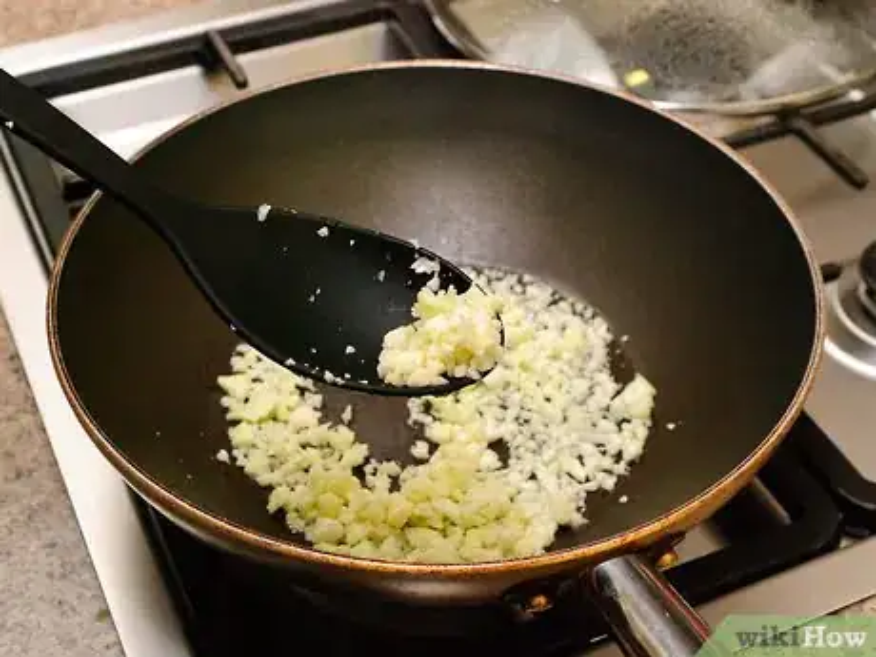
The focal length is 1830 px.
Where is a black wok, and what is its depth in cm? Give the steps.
Pixel: (484, 212)
Edges: (56, 292), (816, 320)
Size in pixels = √((816 − 56)² + (320 − 292)²) = 761 px
Real size ≈ 28.6 cm
Distance from the camera = focal length × real size / size in pixels = 1830 × 28.6 / 761 = 68.8 cm
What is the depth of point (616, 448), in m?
0.66
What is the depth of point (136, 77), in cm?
77.9
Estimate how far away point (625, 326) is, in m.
0.71
